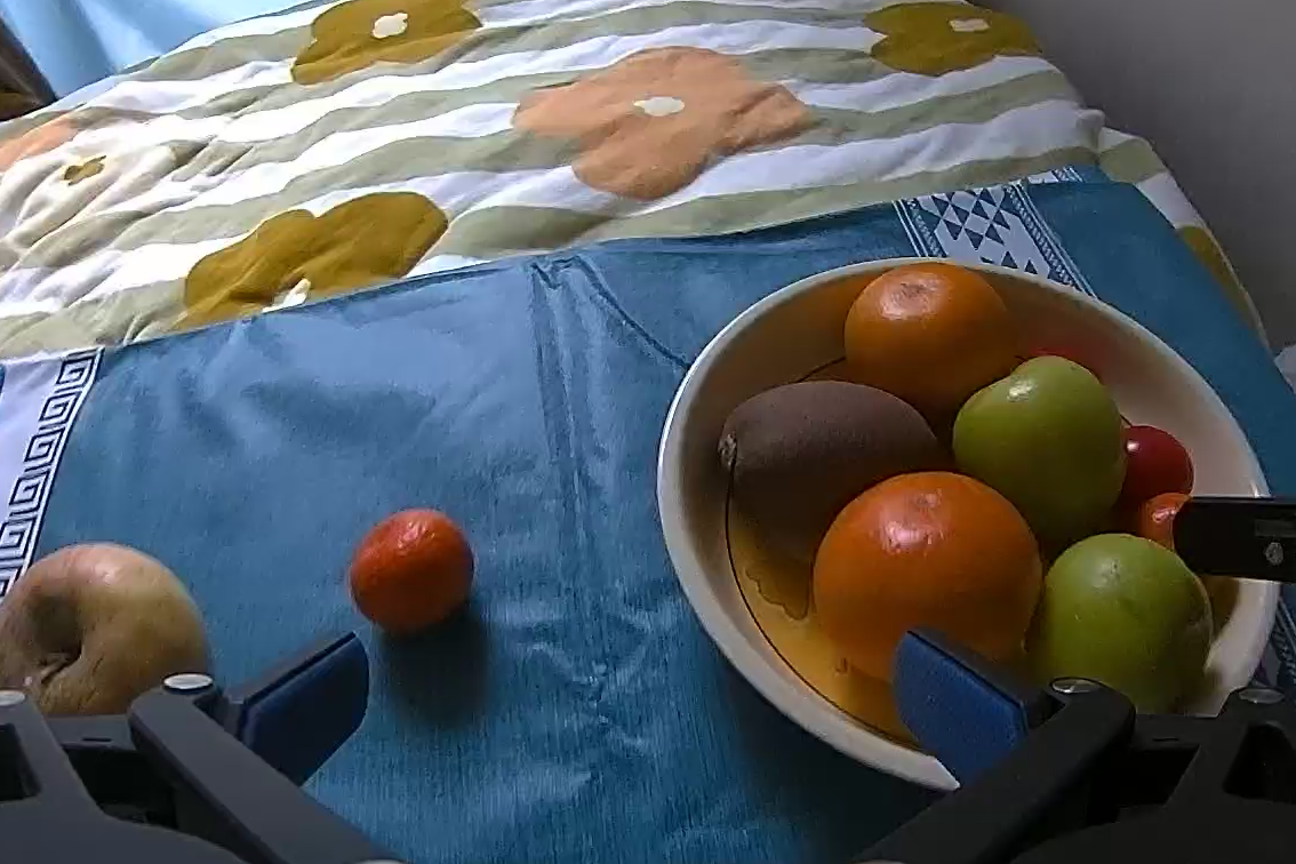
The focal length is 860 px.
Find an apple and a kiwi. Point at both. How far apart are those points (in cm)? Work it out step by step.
Apple: pixel (1041, 433), depth ≈ 22.8 cm
Kiwi: pixel (800, 449), depth ≈ 24.4 cm
Offset in the image plane ≈ 7.0 cm
Depth offset = 24.4 − 22.8 = 1.6 cm
Distance = √(offset in the image plane² + depth offset²) = √(7.0² + 1.6²) = 7.2 cm
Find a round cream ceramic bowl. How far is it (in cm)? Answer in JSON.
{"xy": [788, 336], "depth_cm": 29.5}
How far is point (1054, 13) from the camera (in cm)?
101.3
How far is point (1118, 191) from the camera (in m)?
0.37
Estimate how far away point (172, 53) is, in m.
1.06
